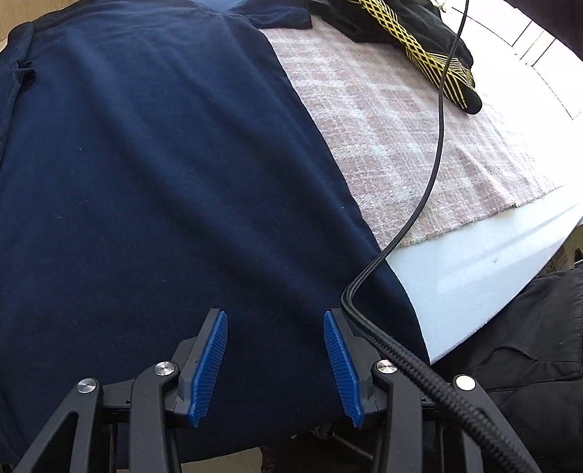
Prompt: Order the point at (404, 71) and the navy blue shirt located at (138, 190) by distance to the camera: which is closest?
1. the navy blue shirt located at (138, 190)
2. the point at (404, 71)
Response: 1

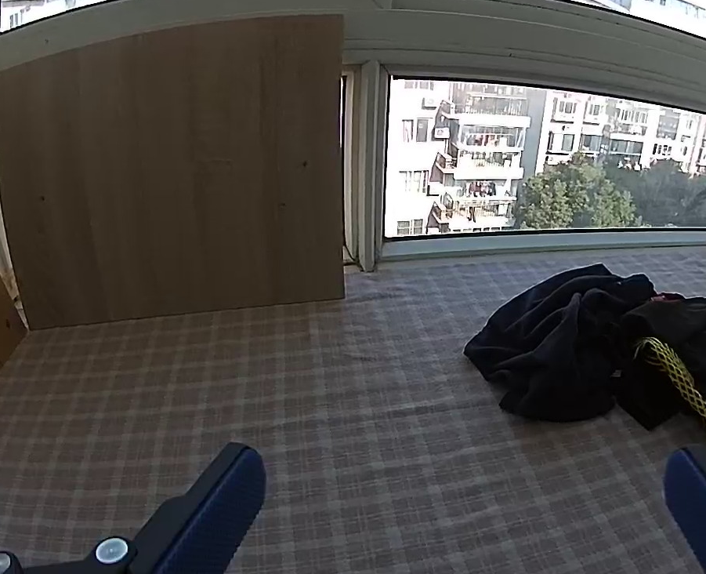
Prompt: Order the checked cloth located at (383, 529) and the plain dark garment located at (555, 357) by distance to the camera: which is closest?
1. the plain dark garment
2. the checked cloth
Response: 2

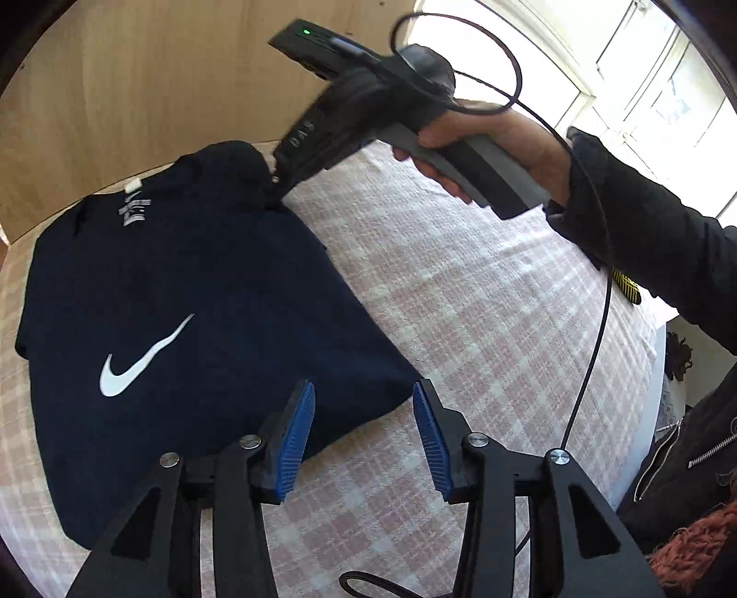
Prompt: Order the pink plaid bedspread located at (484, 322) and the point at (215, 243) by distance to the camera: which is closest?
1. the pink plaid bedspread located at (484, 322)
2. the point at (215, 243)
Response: 2

